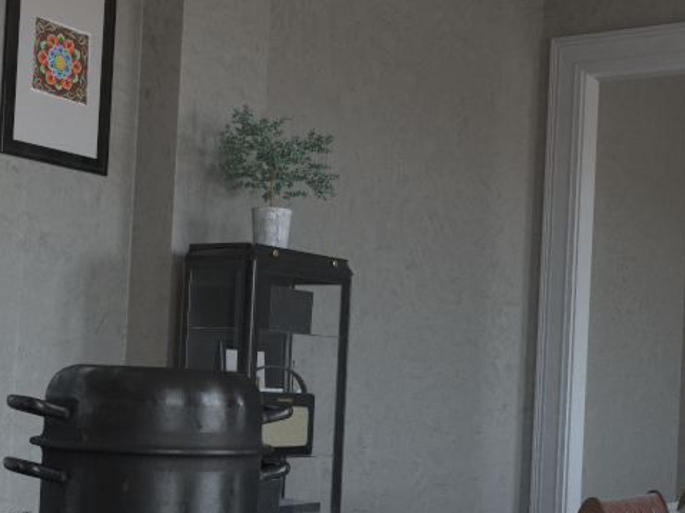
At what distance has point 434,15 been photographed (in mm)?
6221

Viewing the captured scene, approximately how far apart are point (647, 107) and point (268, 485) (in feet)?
16.7

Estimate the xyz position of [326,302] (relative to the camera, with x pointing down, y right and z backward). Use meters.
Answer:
(0.16, -0.05, -4.44)

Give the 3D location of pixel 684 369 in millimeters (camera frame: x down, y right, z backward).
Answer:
(797, 2420, -8835)

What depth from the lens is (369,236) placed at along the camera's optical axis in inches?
226

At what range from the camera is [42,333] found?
421 centimetres

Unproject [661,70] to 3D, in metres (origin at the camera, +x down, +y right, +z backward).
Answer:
(-0.99, 1.70, -6.79)

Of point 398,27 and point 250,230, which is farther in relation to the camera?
point 398,27

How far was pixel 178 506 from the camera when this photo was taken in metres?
0.92

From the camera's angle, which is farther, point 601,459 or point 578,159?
point 601,459

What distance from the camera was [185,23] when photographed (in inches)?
177

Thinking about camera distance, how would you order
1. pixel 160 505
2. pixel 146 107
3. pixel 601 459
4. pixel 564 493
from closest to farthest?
pixel 160 505
pixel 146 107
pixel 564 493
pixel 601 459

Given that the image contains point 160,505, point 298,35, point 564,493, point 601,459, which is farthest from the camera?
point 601,459

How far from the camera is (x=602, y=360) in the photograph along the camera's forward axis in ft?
25.5

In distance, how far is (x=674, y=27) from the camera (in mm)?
6645

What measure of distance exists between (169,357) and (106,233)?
484 millimetres

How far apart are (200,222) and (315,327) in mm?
571

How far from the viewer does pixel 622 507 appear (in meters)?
3.84

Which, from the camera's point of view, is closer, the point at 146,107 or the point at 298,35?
the point at 146,107

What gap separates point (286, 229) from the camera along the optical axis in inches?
173

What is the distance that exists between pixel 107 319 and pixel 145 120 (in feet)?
2.35

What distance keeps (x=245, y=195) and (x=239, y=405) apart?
12.5 ft

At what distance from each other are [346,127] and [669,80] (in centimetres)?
385
